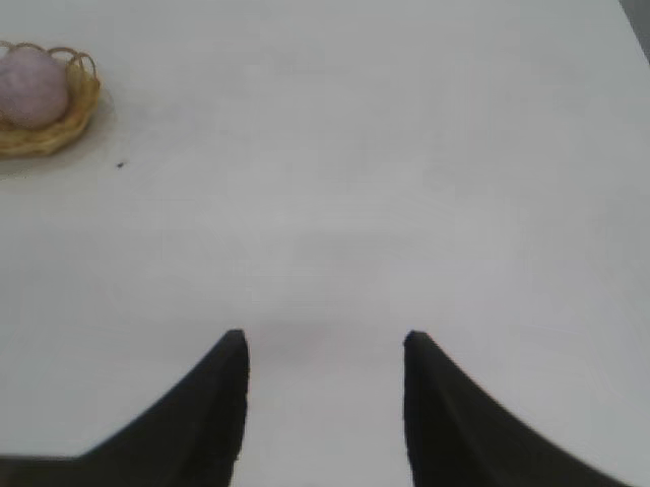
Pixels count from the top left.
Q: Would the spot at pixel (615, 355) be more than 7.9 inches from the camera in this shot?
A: Yes.
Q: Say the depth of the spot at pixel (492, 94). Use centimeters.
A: 46.2 centimeters.
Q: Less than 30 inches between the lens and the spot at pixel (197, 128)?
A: Yes.
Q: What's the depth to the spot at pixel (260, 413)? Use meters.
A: 0.313 meters.
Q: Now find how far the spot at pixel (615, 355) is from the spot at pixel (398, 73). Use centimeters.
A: 29.6 centimeters.
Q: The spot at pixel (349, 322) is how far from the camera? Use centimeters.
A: 34.5 centimeters.
